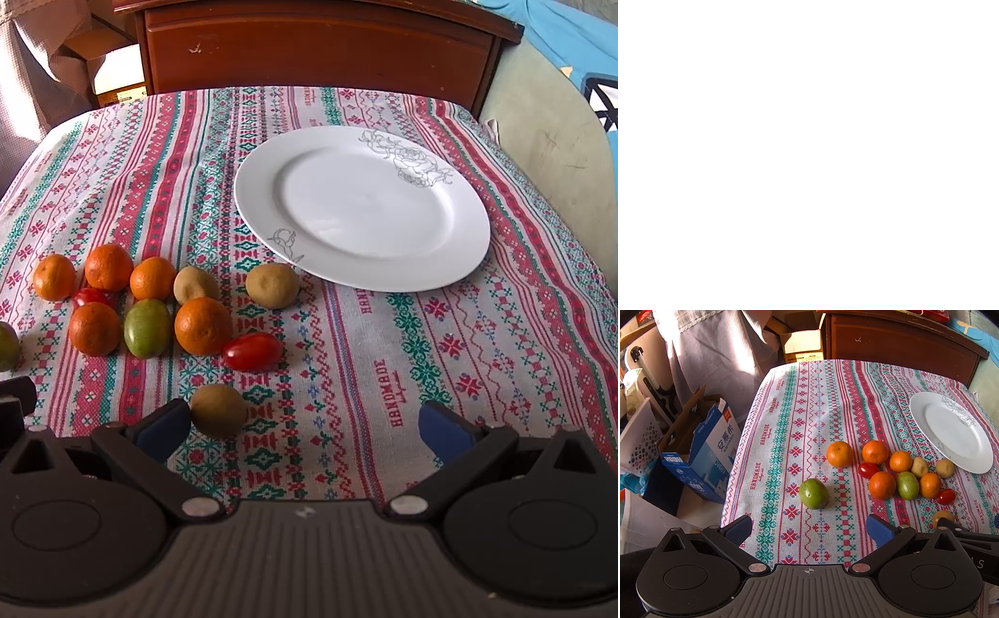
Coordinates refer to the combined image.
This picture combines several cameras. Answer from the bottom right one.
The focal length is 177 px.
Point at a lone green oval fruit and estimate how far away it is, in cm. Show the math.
Position in the image: (814, 494)
Edge pixels: (806, 480), (821, 508)
Span in pixels = √((821 - 806)² + (508 - 480)²) = 32 px
True span ≈ 3.4 cm
Depth = focal length · true span / span in pixels = 177 · 3.4 / 32 = 18.8 cm
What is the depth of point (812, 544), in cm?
16.9
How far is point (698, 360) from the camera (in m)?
0.36
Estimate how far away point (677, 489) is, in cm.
56.0
